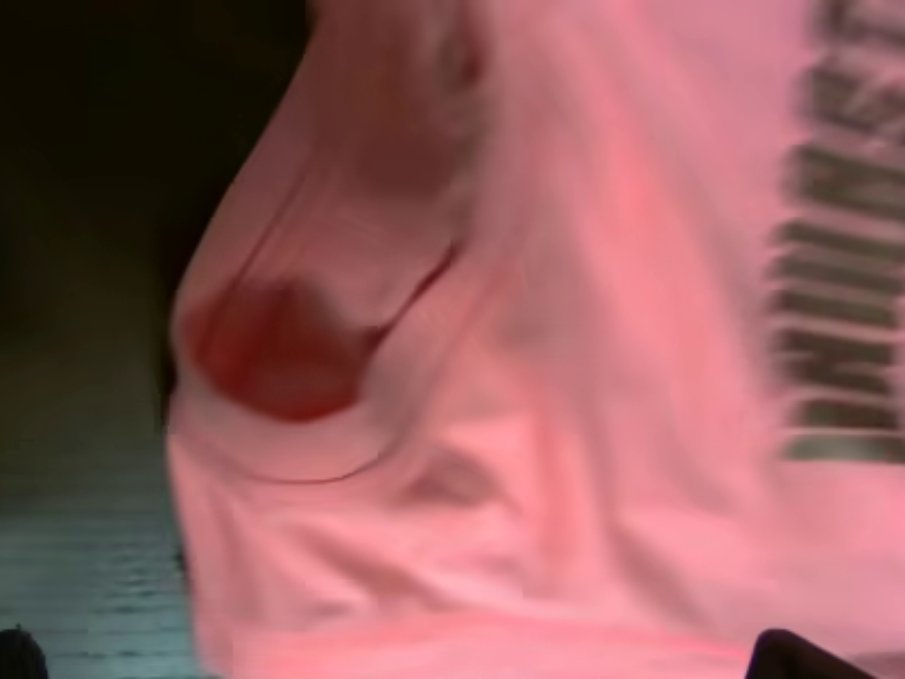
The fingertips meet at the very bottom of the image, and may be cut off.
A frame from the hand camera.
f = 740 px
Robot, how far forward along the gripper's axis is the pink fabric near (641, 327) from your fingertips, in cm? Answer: 11.5
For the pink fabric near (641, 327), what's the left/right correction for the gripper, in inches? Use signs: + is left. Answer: -2.7
